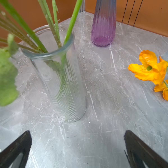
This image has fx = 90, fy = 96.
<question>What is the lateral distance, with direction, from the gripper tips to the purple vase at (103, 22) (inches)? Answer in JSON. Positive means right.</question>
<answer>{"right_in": 4.1}</answer>
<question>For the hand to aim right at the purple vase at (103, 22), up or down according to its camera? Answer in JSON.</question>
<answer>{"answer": "up"}</answer>
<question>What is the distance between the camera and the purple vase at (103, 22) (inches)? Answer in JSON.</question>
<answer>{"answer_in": 14.3}</answer>
